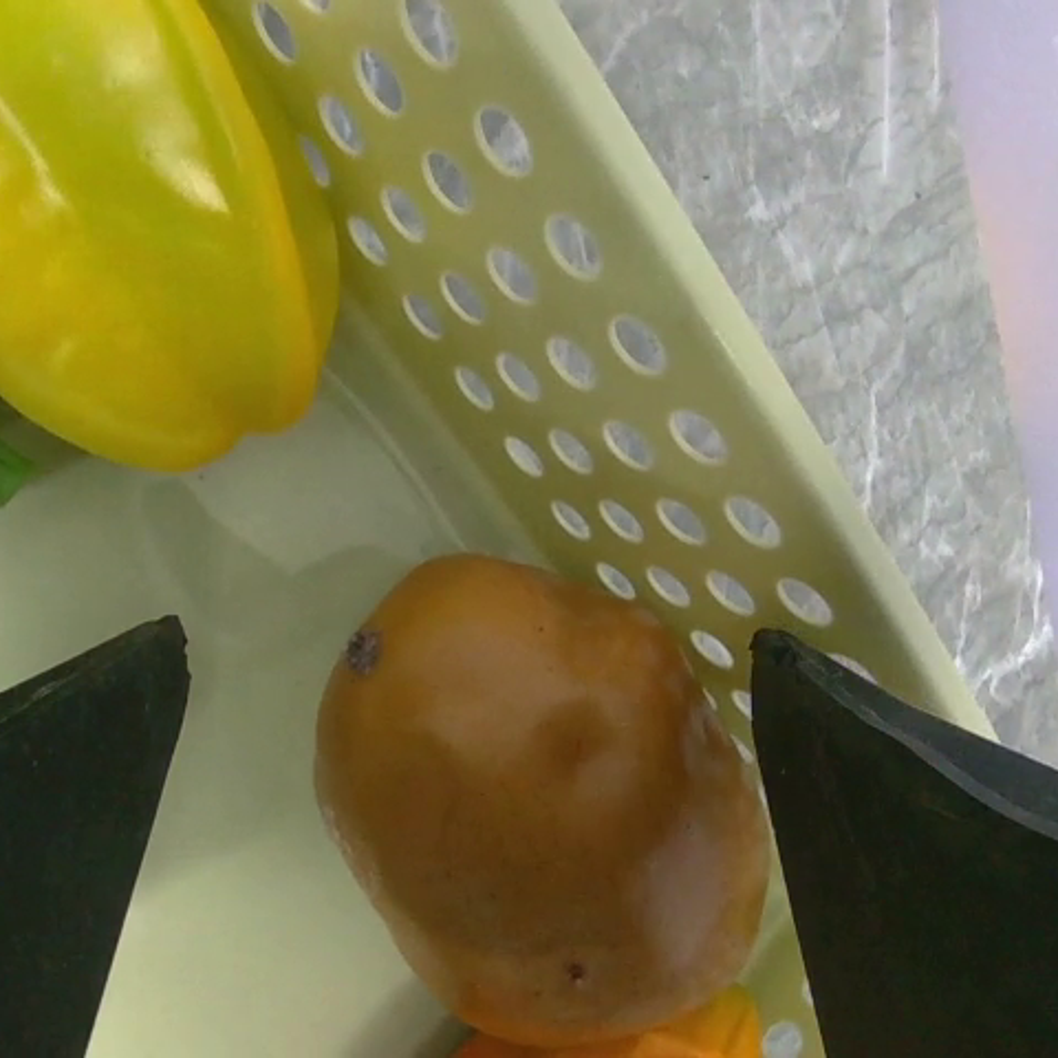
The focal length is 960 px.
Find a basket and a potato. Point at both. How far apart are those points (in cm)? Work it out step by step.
Basket: at (560, 424), depth ≈ 15.2 cm
Potato: at (541, 810), depth ≈ 13.4 cm
Offset across the image ≈ 5.6 cm
Depth offset = 15.2 - 13.4 = 1.8 cm
Total distance = √(offset across the image² + depth offset²) = √(5.6² + 1.8²) = 5.9 cm
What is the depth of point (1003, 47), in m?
0.24
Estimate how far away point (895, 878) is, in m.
0.09
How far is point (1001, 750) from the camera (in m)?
0.10
